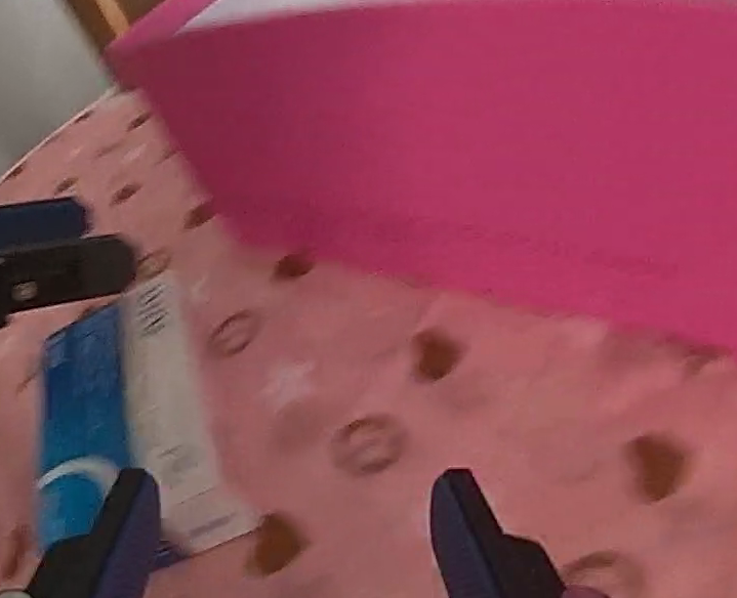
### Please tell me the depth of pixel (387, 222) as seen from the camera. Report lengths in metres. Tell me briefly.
Somewhere near 0.209 meters.

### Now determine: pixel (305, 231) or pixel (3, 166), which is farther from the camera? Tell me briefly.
Pixel (3, 166) sits farther back.

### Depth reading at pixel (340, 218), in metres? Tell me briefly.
That's 0.221 meters.

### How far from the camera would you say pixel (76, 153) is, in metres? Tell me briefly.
The camera is 0.441 meters from pixel (76, 153).

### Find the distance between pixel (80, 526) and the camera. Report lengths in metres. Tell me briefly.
Approximately 0.156 meters.

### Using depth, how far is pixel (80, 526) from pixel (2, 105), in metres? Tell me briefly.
Looks like 1.245 meters.

